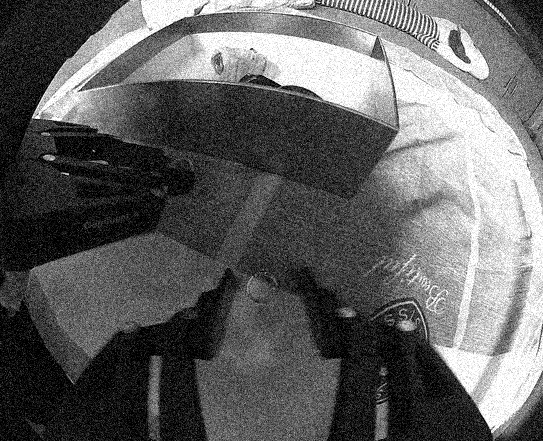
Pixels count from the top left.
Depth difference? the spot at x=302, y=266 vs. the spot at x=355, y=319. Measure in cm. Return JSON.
{"answer_cm": 5.3}
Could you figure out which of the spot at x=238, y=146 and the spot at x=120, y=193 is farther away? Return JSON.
{"answer": "spot at x=238, y=146"}
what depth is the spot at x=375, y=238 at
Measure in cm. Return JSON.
{"answer_cm": 12.7}
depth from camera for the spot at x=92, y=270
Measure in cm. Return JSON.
{"answer_cm": 12.0}
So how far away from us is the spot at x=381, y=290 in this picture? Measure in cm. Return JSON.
{"answer_cm": 11.4}
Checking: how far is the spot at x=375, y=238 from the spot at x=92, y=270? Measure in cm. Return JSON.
{"answer_cm": 21.5}
